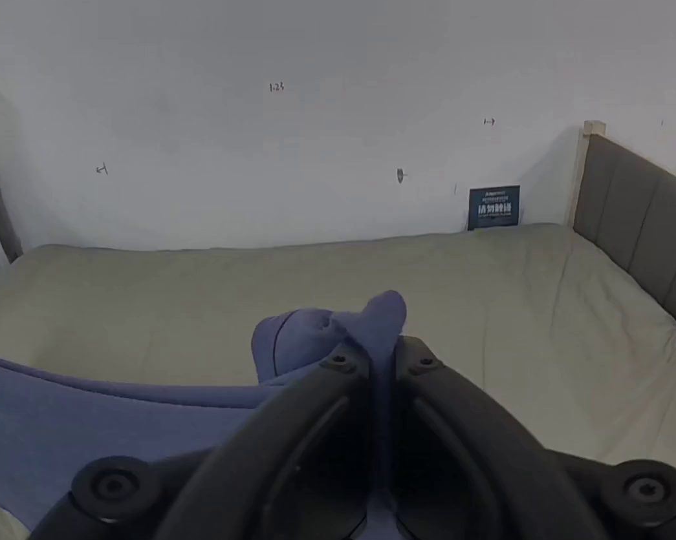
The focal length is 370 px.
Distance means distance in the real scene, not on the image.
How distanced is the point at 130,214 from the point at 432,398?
130.7 cm

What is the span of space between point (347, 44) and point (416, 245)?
60.3 cm

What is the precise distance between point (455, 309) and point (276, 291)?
436mm

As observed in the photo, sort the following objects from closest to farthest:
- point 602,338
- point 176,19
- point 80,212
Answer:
point 602,338 < point 176,19 < point 80,212

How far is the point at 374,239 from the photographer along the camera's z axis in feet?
3.63

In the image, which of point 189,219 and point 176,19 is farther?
point 189,219

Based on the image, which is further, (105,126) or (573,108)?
(105,126)

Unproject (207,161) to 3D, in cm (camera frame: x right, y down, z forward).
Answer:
(-39.7, -30.6, 103.2)

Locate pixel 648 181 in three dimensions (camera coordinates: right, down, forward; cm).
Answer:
(73.5, -16.9, 64.5)

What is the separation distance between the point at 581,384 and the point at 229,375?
67.2 cm

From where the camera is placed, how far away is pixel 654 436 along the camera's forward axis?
443 millimetres

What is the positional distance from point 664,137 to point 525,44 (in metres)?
0.72

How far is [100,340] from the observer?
2.607 ft

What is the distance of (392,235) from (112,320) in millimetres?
856

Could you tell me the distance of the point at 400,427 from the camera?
0.09 m

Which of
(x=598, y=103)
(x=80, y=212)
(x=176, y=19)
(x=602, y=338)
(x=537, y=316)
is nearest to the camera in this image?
(x=602, y=338)

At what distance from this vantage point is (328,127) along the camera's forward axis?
96.8cm

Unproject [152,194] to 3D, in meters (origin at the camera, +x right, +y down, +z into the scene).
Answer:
(-0.611, -0.216, 1.098)

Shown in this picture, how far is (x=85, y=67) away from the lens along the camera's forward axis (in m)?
0.86

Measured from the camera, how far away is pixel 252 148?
3.306 feet

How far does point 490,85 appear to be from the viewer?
0.88m

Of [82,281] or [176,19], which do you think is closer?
[176,19]

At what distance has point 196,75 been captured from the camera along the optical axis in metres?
0.89
